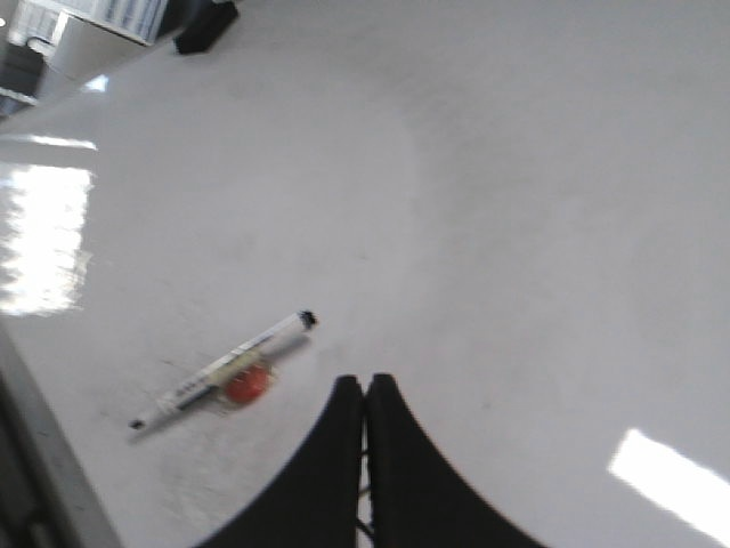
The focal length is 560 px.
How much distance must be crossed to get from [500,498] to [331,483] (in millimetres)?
267

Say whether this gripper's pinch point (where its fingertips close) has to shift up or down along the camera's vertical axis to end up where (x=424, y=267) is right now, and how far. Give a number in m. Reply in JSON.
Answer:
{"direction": "up", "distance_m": 0.027}

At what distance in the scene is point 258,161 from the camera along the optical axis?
1.918ft

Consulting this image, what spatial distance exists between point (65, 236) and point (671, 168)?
56.6 cm

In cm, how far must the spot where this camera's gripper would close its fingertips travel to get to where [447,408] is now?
24.7

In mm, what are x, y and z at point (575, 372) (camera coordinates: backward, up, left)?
(-347, -68, -127)

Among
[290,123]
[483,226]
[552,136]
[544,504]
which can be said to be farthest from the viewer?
[290,123]

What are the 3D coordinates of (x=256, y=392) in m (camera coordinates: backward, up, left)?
(-0.392, -0.091, 0.079)

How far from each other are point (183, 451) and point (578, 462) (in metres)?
0.251

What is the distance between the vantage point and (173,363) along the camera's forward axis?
16.95 inches

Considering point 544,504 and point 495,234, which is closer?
point 544,504

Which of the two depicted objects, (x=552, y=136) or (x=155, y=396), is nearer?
(x=155, y=396)

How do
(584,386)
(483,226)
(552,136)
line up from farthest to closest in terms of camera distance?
(552,136) → (483,226) → (584,386)

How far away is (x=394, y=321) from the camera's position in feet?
1.336

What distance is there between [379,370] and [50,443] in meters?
0.239

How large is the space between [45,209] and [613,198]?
1.894 feet

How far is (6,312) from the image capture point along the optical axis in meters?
0.518

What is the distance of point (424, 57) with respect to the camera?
2.083ft

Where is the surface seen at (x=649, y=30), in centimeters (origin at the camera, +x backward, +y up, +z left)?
(-56.4, 23.2, -28.0)

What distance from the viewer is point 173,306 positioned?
472 millimetres

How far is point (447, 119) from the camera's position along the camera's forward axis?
551 mm

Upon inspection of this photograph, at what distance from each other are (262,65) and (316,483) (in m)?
0.723

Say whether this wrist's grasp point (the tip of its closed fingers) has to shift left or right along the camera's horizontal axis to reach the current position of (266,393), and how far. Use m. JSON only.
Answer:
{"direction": "left", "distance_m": 0.073}

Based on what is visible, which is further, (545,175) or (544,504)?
(545,175)

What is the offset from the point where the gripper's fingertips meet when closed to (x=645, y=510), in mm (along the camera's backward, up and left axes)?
(-172, -96, -141)

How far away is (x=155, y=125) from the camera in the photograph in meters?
0.693

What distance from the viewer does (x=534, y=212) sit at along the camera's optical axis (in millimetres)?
443
